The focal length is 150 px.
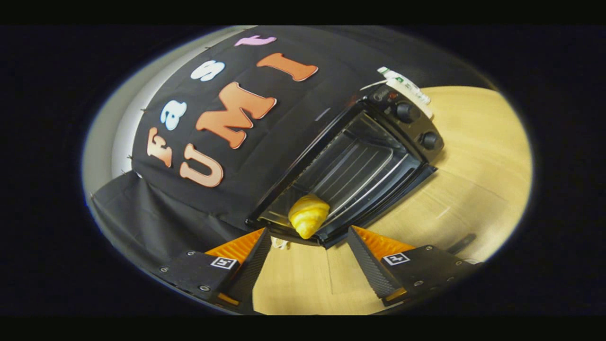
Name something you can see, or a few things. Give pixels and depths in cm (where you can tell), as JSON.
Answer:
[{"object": "yellow croissant", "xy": [308, 214], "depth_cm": 27.2}, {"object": "black toaster oven", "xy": [364, 156]}]

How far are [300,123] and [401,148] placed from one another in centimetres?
52.9

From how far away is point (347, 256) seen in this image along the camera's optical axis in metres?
0.245

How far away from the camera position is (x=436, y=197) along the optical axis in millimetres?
172

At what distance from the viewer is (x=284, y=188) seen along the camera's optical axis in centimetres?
21.8

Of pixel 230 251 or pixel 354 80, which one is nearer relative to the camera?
pixel 230 251

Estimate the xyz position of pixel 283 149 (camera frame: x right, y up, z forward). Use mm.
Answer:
(-108, 144, 710)

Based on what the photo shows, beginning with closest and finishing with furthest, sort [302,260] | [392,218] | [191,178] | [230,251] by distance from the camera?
[230,251] < [392,218] < [302,260] < [191,178]

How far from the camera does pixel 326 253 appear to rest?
296mm

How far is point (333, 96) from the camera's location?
599 millimetres

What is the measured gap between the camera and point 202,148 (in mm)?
668

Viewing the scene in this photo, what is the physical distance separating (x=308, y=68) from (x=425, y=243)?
77.5 centimetres

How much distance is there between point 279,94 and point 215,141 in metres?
0.404

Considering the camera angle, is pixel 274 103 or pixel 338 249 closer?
pixel 338 249

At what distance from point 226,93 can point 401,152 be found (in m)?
0.746

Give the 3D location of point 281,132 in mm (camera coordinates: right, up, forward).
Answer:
(-116, 231, 670)

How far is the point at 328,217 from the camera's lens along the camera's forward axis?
0.283 meters

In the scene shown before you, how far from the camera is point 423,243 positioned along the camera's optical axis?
0.145 metres
